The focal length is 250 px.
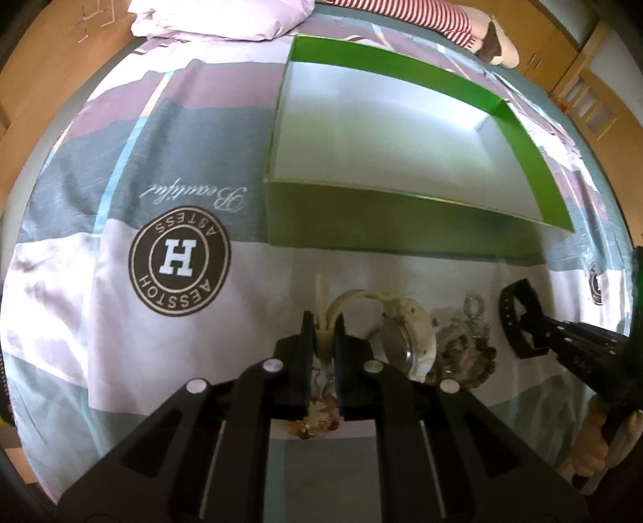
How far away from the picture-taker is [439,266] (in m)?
0.184

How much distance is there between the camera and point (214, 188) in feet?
0.586

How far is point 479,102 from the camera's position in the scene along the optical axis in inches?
8.84

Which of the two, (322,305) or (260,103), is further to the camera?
(260,103)

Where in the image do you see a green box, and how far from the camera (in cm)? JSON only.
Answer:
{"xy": [402, 229], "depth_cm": 14.6}

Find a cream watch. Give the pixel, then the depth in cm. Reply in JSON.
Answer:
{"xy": [406, 338], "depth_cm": 10.1}

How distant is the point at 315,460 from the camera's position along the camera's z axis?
12.0 cm

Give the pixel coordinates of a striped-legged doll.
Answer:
[442,20]

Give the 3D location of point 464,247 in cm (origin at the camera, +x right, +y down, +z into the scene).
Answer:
(10.9, -0.6, 16.6)

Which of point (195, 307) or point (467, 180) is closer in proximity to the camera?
point (195, 307)

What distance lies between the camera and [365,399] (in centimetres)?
6.3

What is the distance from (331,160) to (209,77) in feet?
0.719

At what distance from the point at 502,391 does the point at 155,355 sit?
0.279m

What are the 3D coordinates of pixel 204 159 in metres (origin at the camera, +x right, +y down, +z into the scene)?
(-0.102, -0.084, 0.187)

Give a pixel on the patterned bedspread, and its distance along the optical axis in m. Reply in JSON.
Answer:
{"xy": [120, 193], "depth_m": 0.144}

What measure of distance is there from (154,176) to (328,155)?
15.7 centimetres

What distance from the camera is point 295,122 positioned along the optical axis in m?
0.216

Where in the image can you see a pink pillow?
(217, 20)

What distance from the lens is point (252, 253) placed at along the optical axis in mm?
165

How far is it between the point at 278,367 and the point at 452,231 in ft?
0.432

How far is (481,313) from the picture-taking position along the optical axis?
176 millimetres

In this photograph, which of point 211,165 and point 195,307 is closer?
point 195,307
